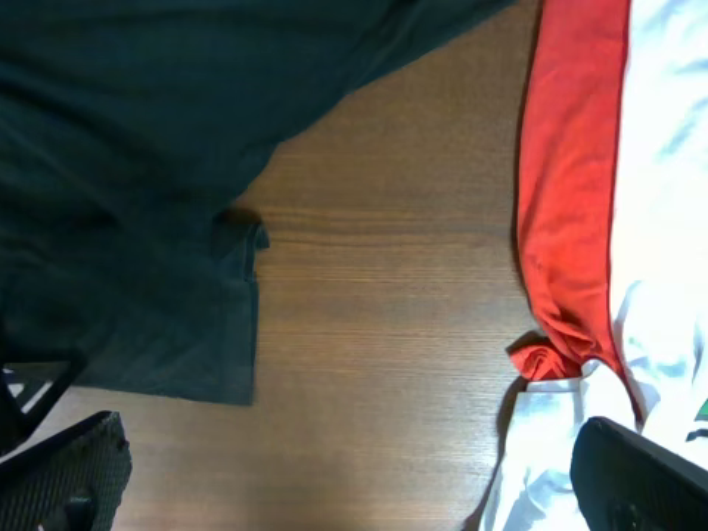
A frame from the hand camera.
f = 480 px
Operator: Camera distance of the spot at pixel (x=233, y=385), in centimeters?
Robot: 40.0 cm.
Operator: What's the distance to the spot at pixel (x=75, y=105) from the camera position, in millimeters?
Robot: 368 mm.
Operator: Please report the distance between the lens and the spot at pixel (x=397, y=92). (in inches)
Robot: 13.8 in.
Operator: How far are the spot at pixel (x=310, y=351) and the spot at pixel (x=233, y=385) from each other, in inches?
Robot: 2.9 in.
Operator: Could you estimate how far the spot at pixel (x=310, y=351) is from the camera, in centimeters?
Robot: 39.1 cm.
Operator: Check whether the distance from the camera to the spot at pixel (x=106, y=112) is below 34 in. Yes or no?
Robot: Yes.
